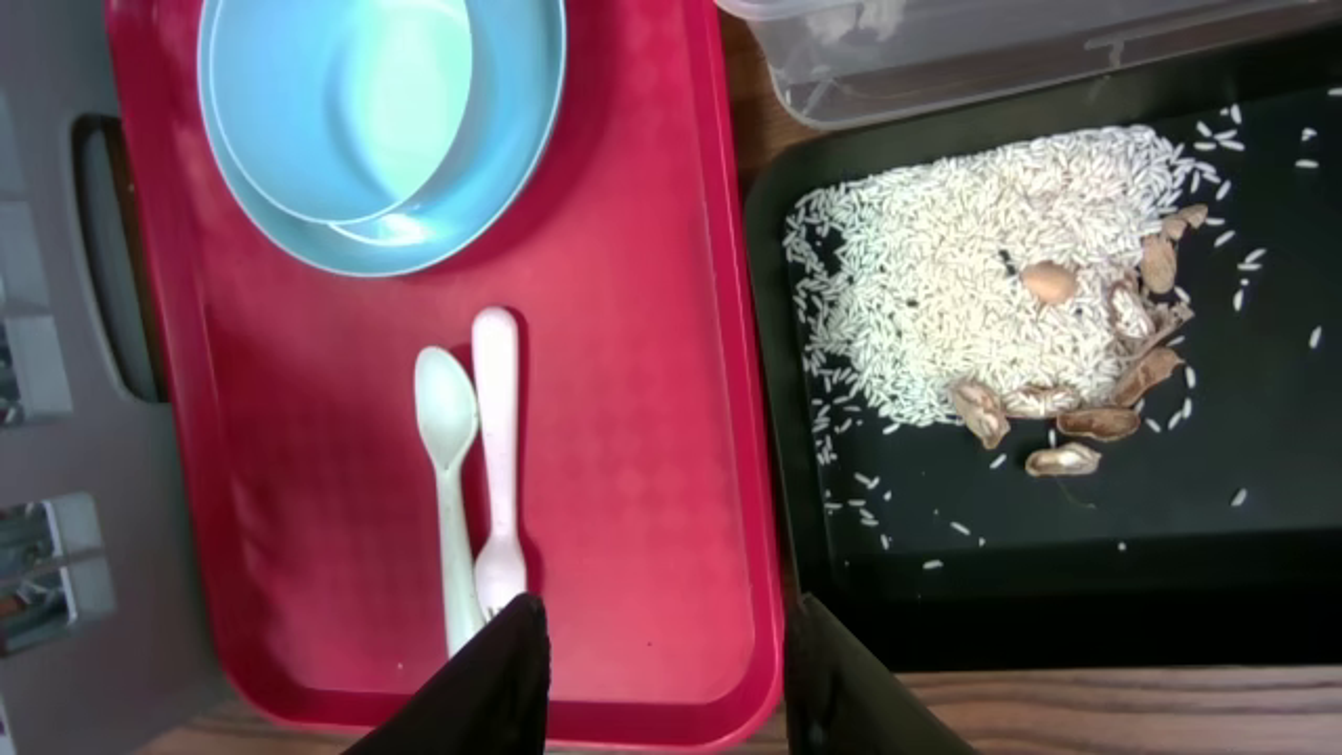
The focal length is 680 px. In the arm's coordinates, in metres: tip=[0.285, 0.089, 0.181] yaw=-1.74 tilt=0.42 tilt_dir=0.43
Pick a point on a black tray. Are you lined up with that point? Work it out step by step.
Black tray: pixel (1259, 525)
Going straight down, the gripper lands at: (774, 434)
Error right in the picture ≈ 0.167 m
Error up in the picture ≈ -0.028 m
Picture right, in the arm's axes = (cos(yaw), sin(yaw)) = (cos(-1.74), sin(-1.74)) = (-0.168, -0.986)
Picture up, in the arm's axes = (-sin(yaw), cos(yaw)) = (0.986, -0.168)
Move = error right × picture right + error up × picture up = 0.167 × (-0.168, -0.986) + (-0.028) × (0.986, -0.168) = (-0.056, -0.160) m
Goal = tip + move = (0.285, 0.089) + (-0.056, -0.160) = (0.229, -0.071) m
Length of the move = √((-0.056)² + (-0.160)²) = 0.170 m
Lined up (within 0.02 m)? 0.170 ≥ 0.02, so no
